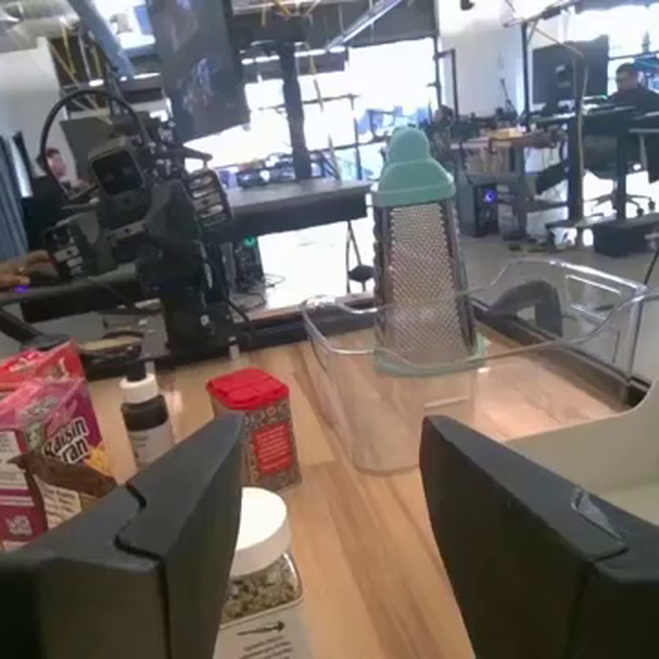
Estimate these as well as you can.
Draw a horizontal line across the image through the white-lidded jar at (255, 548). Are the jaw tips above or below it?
Above

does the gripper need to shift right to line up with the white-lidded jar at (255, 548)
No

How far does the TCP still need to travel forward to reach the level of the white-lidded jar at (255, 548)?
0.088 metres

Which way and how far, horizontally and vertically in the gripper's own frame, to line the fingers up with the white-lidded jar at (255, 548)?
Left: 0.023 metres / down: 0.102 metres

